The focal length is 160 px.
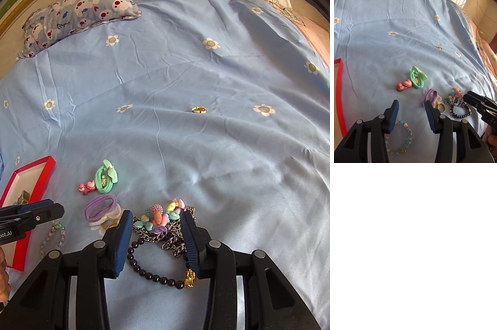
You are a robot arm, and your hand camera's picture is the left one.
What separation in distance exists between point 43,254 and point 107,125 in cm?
31.4

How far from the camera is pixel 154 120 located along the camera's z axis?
29.9 cm

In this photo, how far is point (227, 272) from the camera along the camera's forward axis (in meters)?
0.05

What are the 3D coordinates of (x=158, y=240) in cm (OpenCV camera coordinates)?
(-0.6, 7.8, 14.7)

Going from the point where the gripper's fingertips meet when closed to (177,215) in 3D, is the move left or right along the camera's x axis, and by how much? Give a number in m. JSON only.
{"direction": "right", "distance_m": 0.020}

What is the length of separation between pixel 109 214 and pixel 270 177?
0.21 metres

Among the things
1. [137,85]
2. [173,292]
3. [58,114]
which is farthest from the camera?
[58,114]

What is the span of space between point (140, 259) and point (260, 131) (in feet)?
0.74

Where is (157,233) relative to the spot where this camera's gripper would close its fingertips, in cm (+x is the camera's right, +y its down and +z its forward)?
(0.0, 2.0, 1.1)

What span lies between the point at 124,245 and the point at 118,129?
28.1 centimetres

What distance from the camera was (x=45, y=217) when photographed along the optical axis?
13.1cm

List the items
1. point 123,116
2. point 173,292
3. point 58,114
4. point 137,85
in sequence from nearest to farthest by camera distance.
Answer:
point 173,292 → point 123,116 → point 137,85 → point 58,114

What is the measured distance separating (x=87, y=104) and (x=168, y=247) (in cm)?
49.9

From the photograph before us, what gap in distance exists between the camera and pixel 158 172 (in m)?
0.22

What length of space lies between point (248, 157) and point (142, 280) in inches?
7.46

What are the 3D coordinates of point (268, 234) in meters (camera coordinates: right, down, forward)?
(0.097, 0.063, 0.112)

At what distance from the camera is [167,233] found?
14.7 cm

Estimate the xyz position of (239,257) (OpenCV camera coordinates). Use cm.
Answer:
(4.2, 5.0, 6.8)

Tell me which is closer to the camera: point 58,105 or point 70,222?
point 70,222

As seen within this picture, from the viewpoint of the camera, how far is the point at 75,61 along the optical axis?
0.41m

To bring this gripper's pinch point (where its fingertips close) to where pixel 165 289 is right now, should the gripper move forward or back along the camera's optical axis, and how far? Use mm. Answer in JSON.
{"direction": "back", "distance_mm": 20}

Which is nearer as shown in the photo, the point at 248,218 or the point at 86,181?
the point at 248,218

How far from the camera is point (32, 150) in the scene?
0.47 metres

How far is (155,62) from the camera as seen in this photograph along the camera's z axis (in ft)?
1.33

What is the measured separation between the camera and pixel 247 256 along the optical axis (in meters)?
0.07

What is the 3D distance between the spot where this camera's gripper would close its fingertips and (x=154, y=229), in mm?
22

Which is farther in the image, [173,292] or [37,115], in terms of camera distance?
[37,115]
